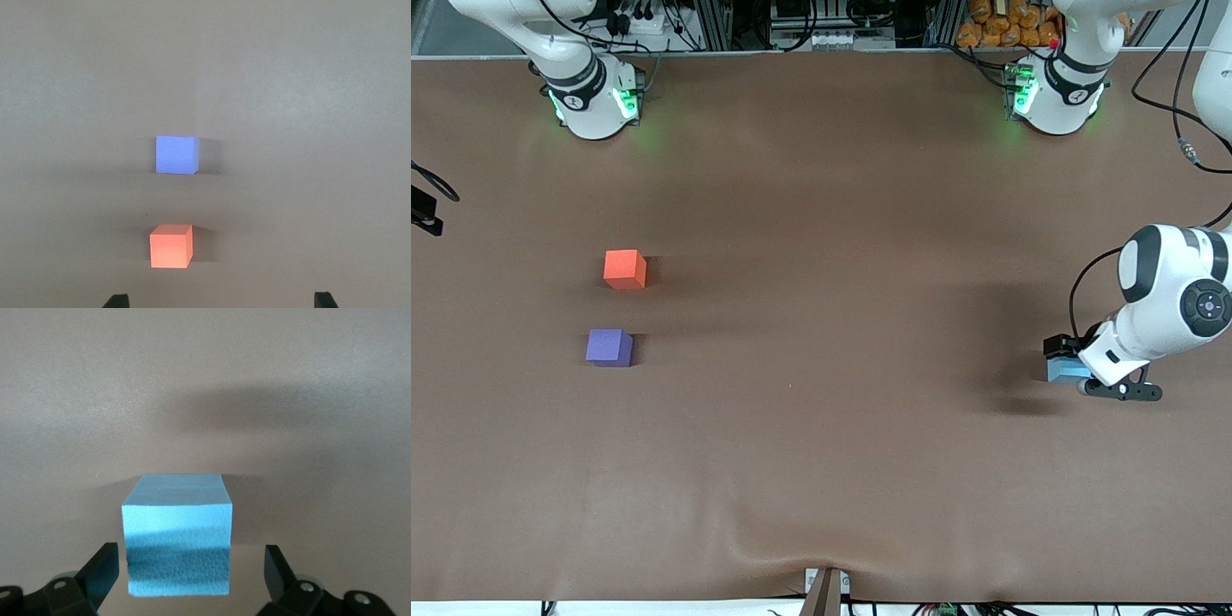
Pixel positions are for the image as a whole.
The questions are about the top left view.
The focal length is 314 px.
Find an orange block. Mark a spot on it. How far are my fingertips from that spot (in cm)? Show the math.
Where the fingertips would meet: at (222, 298), depth ~ 16.4 cm
Orange block: at (171, 246), depth ~ 53.4 cm
Forward = object depth - fingertip depth = 53.4 - 16.4 = 37.0 cm
Right of the fingertips ~ -11.1 cm
Down from the fingertips ~ 4.7 cm
Distance = sqrt(forward**2 + right**2 + down**2) = sqrt(37.0**2 + (-11.1)**2 + 4.7**2) = 38.9 cm
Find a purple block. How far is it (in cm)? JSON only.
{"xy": [177, 154], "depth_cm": 50.2}
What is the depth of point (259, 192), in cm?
57.1
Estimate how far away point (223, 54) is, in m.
0.526
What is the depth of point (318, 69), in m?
0.528
